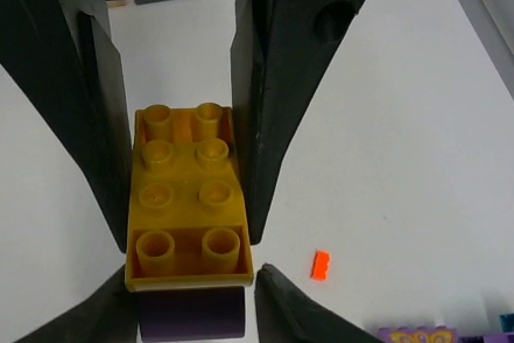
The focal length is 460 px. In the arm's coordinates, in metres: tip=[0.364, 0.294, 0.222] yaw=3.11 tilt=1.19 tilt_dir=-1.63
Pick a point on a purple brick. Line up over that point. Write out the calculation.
Purple brick: at (442, 337)
Spot straight below the gripper: (196, 275)
Offset right in the picture ≈ 0.203 m
Offset up in the picture ≈ -0.007 m
Picture right, in the arm's axes = (cos(yaw), sin(yaw)) = (cos(3.11), sin(3.11)) = (-1.000, 0.032)
Picture up, in the arm's axes = (-sin(yaw), cos(yaw)) = (-0.032, -1.000)
Move = offset right × picture right + offset up × picture up = 0.203 × (-1.000, 0.032) + (-0.007) × (-0.032, -1.000) = (-0.203, 0.013) m
New position = tip + move = (0.364, 0.294) + (-0.203, 0.013) = (0.161, 0.307) m
Distance to move = √((-0.203)² + 0.013²) = 0.203 m
Lined up before the move (within 0.02 m)? 0.203 ≥ 0.02, so no
